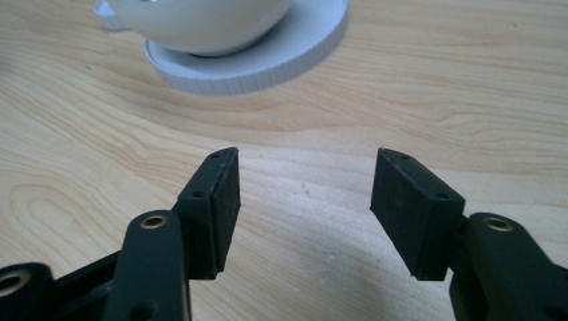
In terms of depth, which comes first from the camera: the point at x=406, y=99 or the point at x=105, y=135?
The point at x=406, y=99
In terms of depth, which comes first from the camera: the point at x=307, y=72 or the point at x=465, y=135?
The point at x=465, y=135
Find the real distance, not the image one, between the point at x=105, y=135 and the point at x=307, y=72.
14.7 centimetres
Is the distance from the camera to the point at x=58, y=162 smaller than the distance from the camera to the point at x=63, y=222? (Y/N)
N
